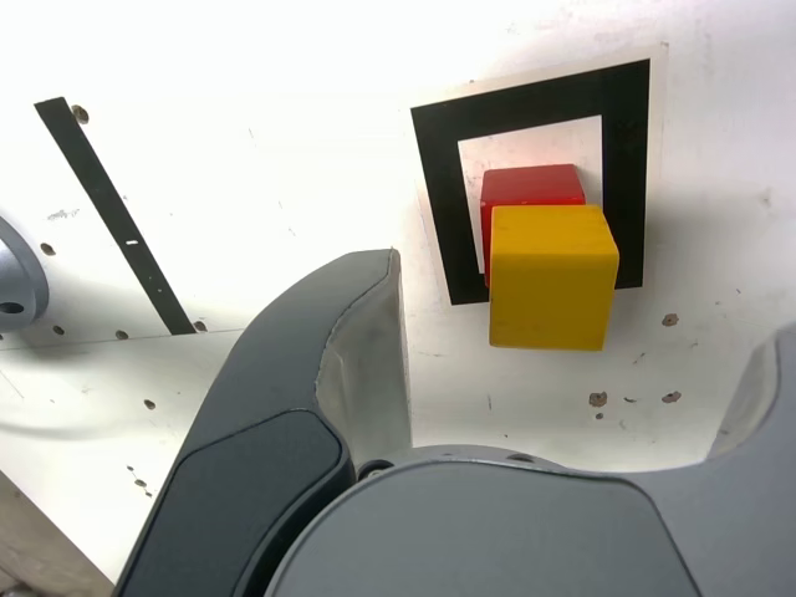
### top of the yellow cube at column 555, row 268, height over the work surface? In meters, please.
Approx. 0.081 meters.

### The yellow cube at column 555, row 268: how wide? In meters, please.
Approx. 0.039 meters.

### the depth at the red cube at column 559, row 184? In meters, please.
Approx. 0.199 meters.

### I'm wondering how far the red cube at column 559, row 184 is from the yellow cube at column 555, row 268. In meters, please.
Approx. 0.057 meters.

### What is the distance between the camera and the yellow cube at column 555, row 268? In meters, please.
Approx. 0.158 meters.

